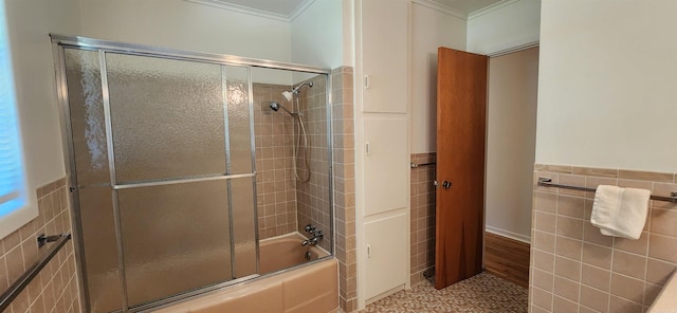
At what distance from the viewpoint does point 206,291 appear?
1710mm

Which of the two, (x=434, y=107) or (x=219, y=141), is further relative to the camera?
(x=434, y=107)

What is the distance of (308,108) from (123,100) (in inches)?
52.3

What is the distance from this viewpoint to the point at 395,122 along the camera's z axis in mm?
2162

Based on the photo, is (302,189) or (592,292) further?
(302,189)

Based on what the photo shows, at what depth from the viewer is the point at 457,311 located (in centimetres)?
205

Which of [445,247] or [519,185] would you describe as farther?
[519,185]

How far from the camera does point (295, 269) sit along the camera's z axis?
200 centimetres

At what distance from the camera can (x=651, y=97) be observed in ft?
3.81

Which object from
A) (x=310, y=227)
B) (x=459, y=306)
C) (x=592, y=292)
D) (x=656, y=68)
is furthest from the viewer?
(x=310, y=227)

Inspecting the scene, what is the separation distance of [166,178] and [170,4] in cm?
148

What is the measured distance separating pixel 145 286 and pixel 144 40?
1.81m

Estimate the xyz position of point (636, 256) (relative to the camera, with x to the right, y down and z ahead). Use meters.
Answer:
(1.40, 0.47, 1.24)

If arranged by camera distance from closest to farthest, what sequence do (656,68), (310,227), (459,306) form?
(656,68) < (459,306) < (310,227)

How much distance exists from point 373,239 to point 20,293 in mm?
1843

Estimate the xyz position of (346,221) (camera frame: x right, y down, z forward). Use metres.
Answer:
(0.06, 0.50, 2.03)

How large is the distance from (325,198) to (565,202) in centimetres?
160

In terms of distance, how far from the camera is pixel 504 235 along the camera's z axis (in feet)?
11.6

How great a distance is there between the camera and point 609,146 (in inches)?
50.3

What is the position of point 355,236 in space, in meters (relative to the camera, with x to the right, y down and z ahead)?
(0.14, 0.63, 2.06)

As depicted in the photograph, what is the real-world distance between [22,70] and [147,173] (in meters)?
0.77

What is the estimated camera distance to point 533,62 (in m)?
3.11

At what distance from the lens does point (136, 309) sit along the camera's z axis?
1.53m
